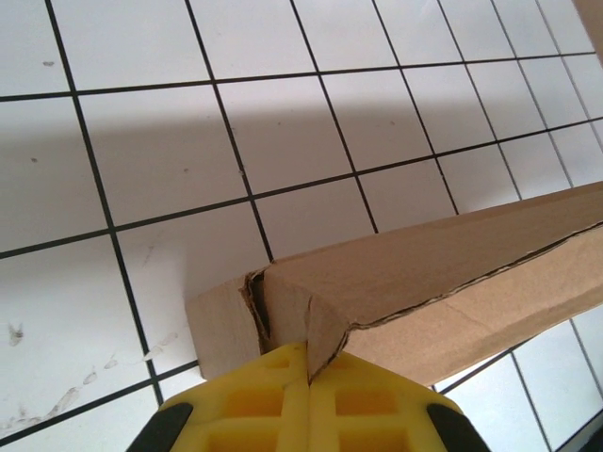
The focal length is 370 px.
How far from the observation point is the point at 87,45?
265mm

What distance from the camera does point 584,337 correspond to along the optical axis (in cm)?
39.4

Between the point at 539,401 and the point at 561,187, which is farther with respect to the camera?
the point at 561,187

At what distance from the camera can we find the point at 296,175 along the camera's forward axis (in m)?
0.31

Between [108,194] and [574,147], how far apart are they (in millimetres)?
535

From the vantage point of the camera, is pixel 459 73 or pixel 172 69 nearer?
pixel 172 69

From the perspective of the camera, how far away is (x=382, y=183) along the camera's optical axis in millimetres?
339

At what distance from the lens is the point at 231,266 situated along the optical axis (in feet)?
0.88

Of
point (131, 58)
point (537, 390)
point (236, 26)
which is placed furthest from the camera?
point (537, 390)

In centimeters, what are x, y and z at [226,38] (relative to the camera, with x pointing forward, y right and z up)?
(31.2, -6.2, 16.0)

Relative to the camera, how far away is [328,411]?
0.204 feet

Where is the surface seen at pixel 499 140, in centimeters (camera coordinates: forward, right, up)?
(42.1, 22.7, 9.9)

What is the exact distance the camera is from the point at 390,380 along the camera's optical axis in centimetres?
7.2

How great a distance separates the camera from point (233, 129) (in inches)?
11.59

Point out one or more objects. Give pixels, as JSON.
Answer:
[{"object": "paper box", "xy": [423, 272]}]

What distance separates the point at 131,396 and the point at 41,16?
264 millimetres

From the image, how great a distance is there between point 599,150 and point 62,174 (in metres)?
0.62

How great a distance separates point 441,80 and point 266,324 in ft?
1.27
